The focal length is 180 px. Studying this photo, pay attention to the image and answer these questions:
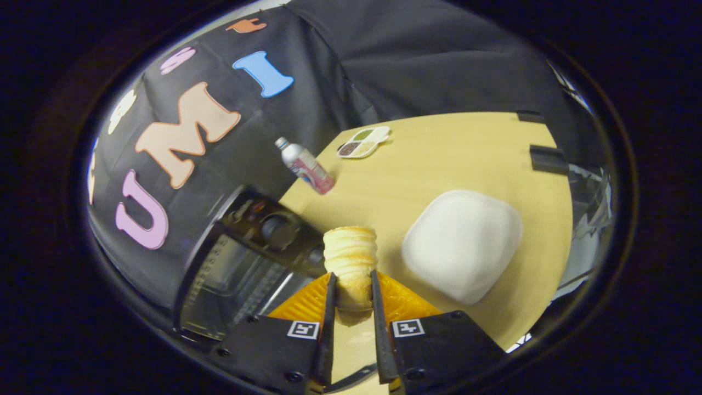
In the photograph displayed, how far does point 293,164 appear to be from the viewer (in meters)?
0.406

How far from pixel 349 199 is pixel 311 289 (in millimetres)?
292

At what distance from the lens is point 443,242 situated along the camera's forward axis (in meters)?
0.201

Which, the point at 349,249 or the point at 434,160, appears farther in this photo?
the point at 434,160

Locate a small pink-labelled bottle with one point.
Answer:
(307, 165)

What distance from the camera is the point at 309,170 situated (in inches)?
16.73

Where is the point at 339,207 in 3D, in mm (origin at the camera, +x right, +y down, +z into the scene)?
(-34, 6, 386)

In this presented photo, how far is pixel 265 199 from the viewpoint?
159 millimetres

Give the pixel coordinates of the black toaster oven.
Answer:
[247,263]

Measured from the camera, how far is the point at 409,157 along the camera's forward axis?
1.224 feet

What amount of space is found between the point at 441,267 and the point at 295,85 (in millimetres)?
844

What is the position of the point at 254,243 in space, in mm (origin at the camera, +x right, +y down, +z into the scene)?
(-102, 45, 157)

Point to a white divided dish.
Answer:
(364, 141)

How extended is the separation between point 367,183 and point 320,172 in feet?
0.427

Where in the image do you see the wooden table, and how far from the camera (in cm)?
(439, 159), 31.7 cm

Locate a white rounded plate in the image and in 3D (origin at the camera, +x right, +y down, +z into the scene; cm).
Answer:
(462, 243), at (12.9, 5.3, 18.4)

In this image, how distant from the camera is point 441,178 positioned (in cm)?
28.2

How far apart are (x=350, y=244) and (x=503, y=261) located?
17.1cm

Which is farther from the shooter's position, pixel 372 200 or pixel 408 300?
pixel 372 200

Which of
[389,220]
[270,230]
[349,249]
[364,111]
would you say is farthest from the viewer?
[364,111]

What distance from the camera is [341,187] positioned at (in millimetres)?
440

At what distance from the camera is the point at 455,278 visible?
16.1 cm
